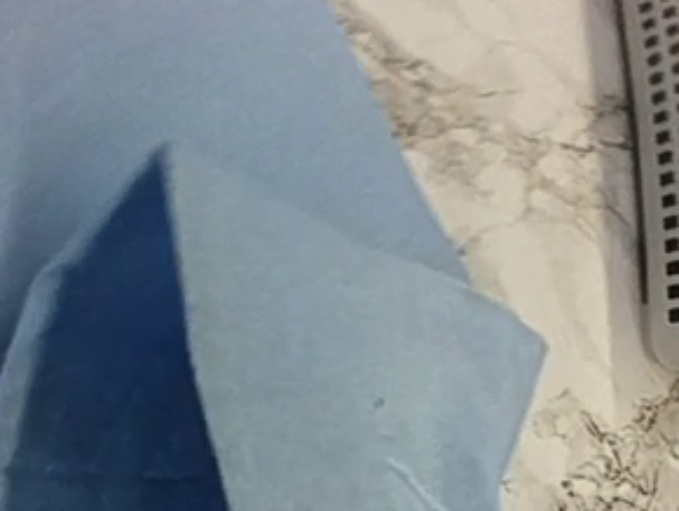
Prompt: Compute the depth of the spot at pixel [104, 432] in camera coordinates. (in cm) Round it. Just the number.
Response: 14

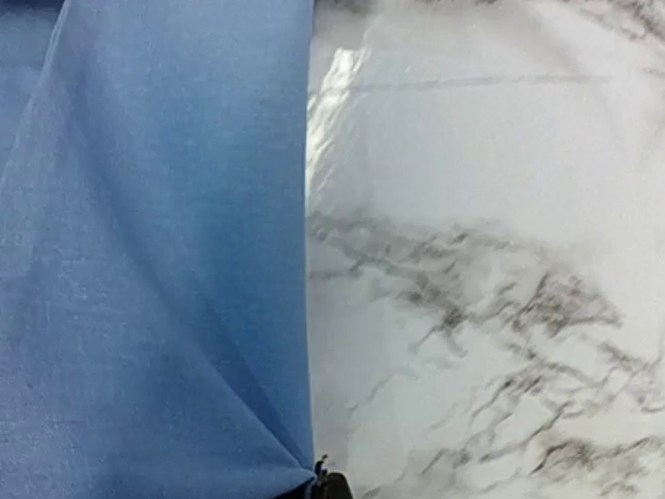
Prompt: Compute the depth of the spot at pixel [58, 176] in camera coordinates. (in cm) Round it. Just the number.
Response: 13

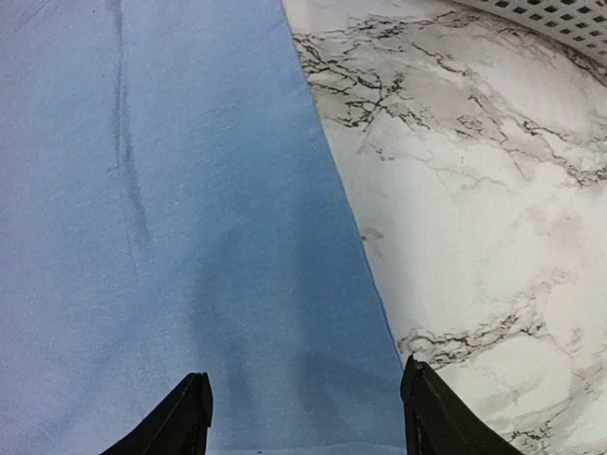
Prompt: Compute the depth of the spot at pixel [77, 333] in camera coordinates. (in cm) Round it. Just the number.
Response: 14

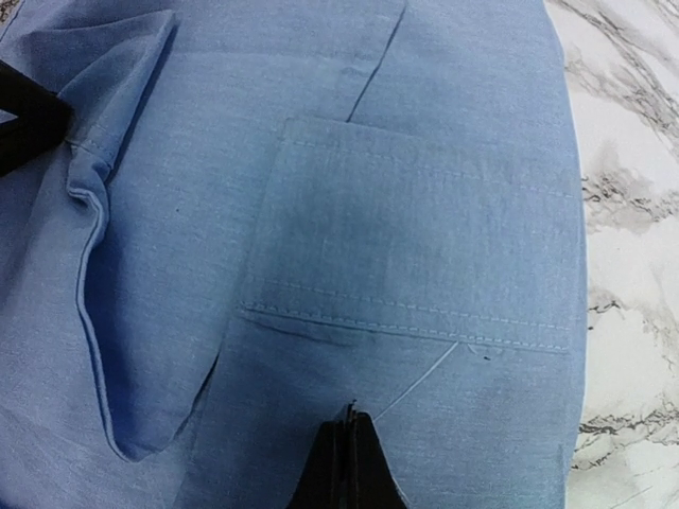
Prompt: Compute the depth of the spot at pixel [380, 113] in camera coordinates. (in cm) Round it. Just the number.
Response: 11

